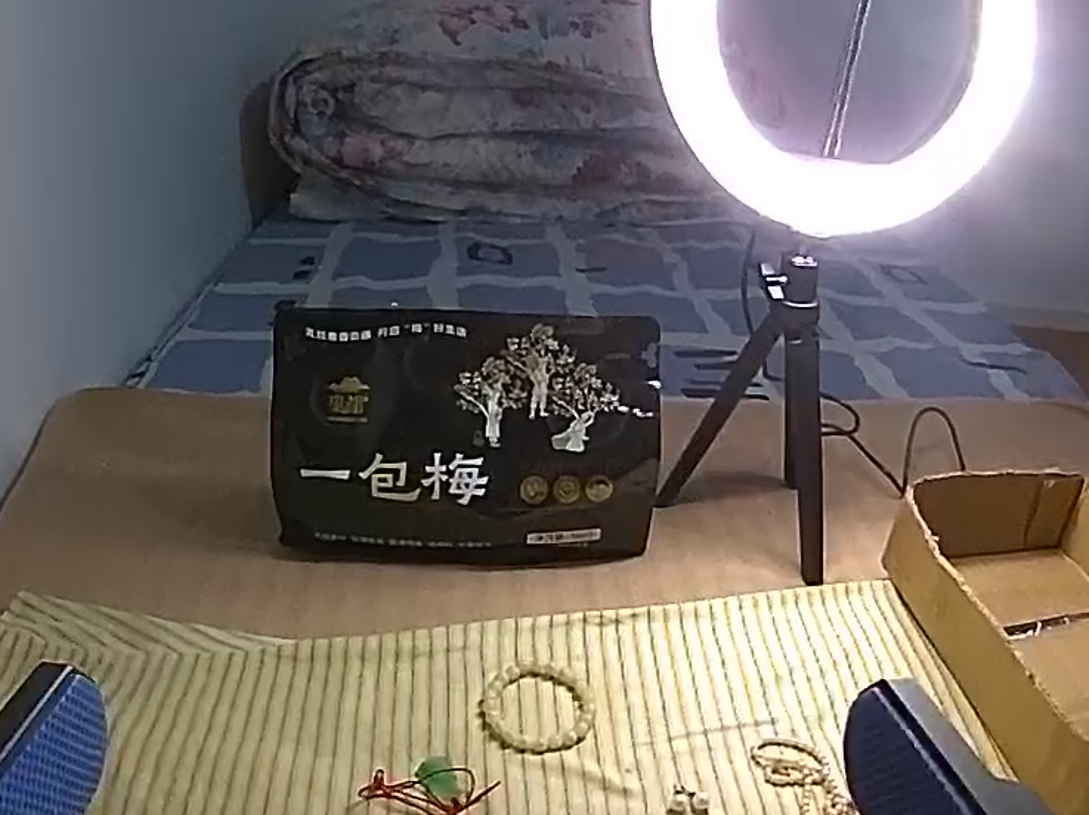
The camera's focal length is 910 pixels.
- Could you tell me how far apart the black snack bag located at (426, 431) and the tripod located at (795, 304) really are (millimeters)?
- Roughly 236 mm.
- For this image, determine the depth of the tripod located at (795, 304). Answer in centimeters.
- Roughly 52.1 cm.
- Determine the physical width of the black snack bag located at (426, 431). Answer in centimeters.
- Roughly 14.9 cm.
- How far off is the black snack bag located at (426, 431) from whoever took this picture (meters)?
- Roughly 0.539 m.
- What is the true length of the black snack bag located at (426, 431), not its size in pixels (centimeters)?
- Roughly 23.5 cm.
